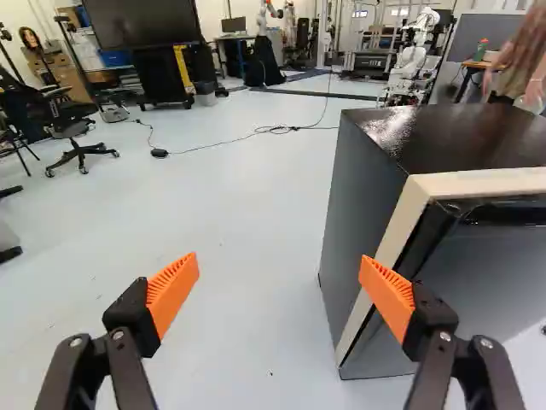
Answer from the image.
The pale strip at 402,227 and point 255,390 are 0.76 meters apart.
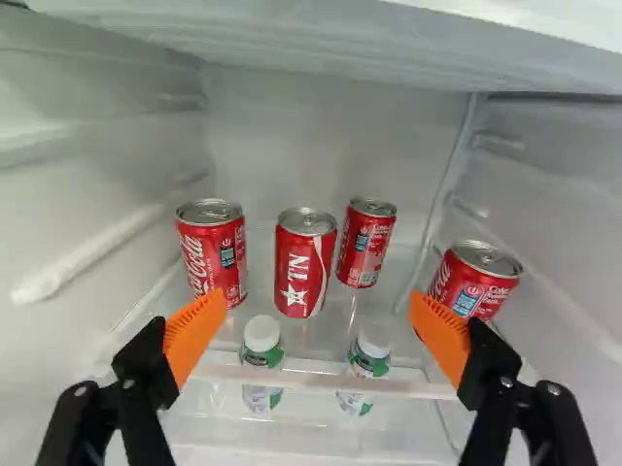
Point 264,21 and the cans at 209,258 are 0.17 meters apart.
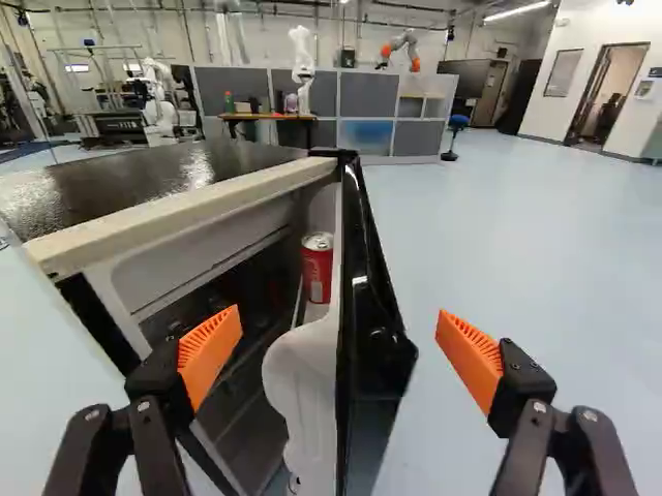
Point 389,103 and point 490,90 are 5.27 meters apart.
